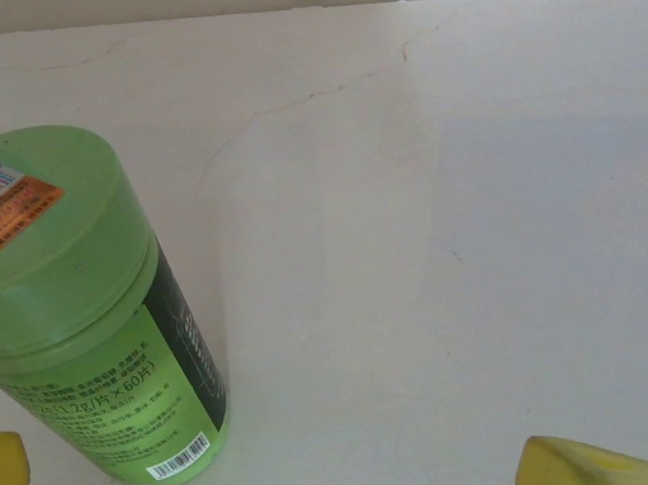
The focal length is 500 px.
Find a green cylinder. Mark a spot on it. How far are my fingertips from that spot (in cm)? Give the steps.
Where the fingertips would meet: pixel (273, 458), depth ≈ 9.4 cm
Green cylinder: pixel (19, 248), depth ≈ 8.4 cm
Forward = object depth − fingertip depth = 8.4 − 9.4 = -1.0 cm
Right of the fingertips ≈ -4.3 cm
Down from the fingertips ≈ -3.9 cm
Total distance = √(forward² + right² + down²) = √((-1.0)² + (-4.3)² + (-3.9)²) = 5.9 cm
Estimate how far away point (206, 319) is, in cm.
20.2
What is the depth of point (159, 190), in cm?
25.9
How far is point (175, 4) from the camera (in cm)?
42.4
